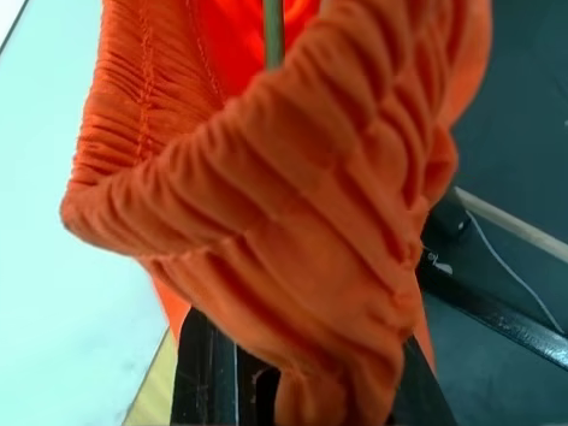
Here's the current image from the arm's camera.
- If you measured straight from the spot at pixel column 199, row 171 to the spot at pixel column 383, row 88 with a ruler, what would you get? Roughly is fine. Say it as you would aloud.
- three centimetres
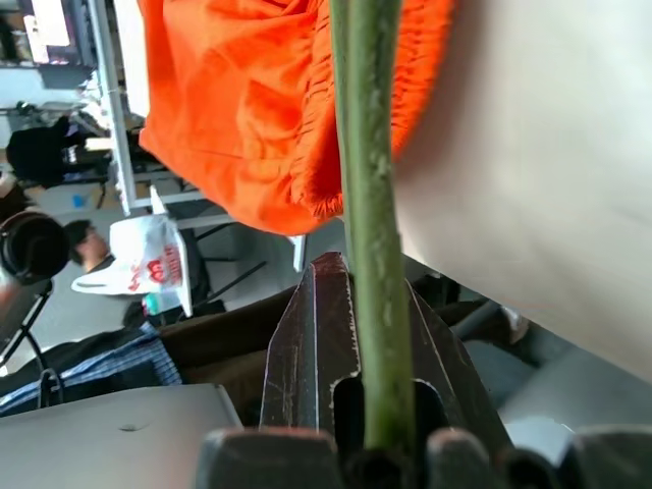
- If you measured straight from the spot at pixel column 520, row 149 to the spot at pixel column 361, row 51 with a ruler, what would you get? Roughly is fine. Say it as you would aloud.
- nine centimetres
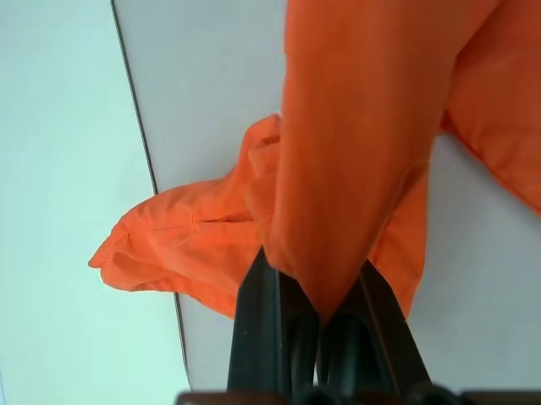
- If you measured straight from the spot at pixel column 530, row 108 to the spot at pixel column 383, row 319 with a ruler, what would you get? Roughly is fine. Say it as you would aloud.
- thirteen centimetres
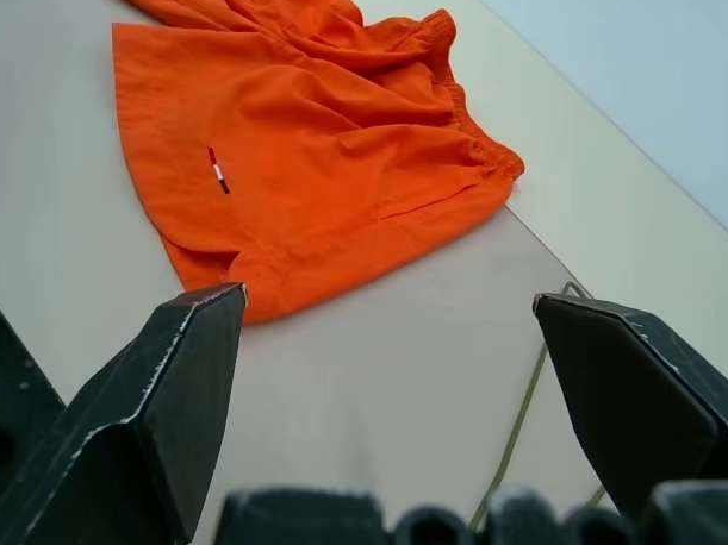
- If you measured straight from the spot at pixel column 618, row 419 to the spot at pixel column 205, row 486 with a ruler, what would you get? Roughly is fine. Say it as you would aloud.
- seven centimetres
